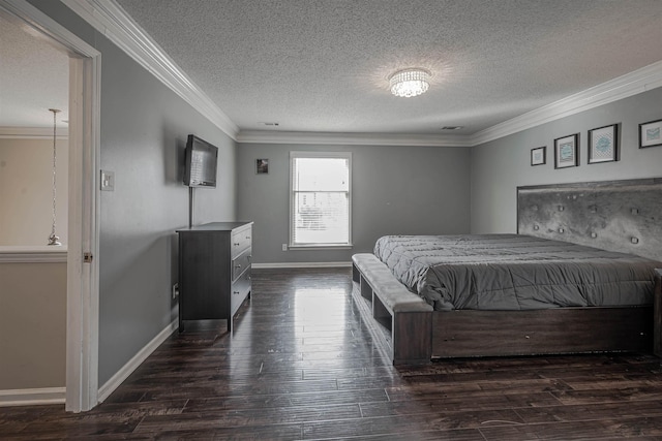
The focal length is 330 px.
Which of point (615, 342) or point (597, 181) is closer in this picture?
point (615, 342)

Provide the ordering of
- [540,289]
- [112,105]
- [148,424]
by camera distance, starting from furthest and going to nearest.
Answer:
[540,289] → [112,105] → [148,424]

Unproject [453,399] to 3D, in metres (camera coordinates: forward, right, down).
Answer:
(1.99, 0.74, 1.08)

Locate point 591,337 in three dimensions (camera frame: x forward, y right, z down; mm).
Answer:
(2561, 2030, 912)

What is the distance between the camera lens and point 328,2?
202 cm

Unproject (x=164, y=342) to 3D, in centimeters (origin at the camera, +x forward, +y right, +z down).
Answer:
(285, -144, 106)

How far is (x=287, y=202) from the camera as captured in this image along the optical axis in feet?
19.6

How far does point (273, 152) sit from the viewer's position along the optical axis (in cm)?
594

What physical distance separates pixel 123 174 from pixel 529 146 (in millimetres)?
4969

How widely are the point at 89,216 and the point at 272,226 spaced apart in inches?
161

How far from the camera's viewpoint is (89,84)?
1875mm

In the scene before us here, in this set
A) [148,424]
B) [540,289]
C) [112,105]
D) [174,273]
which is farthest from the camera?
[174,273]

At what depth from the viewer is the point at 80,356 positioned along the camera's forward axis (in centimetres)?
187

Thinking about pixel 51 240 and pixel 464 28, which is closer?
pixel 464 28

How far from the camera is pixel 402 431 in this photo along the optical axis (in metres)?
1.71

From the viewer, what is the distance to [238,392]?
206 centimetres

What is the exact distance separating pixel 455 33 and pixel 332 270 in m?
4.14

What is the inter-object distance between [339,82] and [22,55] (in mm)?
2636

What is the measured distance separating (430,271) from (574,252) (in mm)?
1726

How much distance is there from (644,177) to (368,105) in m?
2.92

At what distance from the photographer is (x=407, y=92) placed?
10.3 ft

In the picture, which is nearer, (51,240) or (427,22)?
(427,22)

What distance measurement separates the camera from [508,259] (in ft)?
9.14
